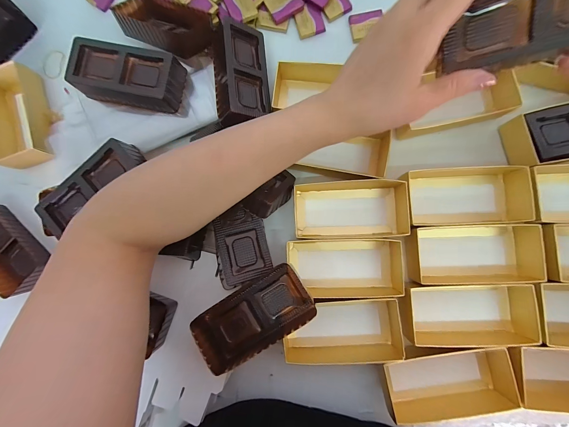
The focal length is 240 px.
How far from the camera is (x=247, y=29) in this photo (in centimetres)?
26.5

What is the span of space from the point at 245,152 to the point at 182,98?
139mm

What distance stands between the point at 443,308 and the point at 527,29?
0.275 meters

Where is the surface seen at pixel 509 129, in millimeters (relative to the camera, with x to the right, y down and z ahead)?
(241, -89, 257)

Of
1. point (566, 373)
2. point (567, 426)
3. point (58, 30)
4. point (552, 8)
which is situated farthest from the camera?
point (58, 30)

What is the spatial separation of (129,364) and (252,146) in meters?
0.171

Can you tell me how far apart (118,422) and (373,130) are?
0.839 ft

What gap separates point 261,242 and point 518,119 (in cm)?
29.2

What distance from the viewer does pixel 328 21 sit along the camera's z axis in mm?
293

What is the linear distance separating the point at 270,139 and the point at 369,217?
15.8cm

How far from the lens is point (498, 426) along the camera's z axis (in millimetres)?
249

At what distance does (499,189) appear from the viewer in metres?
0.267

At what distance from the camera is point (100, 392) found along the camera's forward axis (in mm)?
136

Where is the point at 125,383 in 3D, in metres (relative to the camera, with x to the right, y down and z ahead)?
(-0.100, 0.106, 0.151)

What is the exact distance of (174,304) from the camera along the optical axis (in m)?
0.256

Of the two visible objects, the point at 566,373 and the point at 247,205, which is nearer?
the point at 247,205

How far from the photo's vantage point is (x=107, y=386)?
141mm

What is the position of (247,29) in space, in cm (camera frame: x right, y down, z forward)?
(-4.0, -20.3, 26.6)

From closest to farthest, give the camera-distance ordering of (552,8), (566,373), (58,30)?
(552,8)
(566,373)
(58,30)

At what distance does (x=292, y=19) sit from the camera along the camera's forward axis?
295 mm

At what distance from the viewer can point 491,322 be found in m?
0.263

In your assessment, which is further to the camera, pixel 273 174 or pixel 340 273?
pixel 340 273
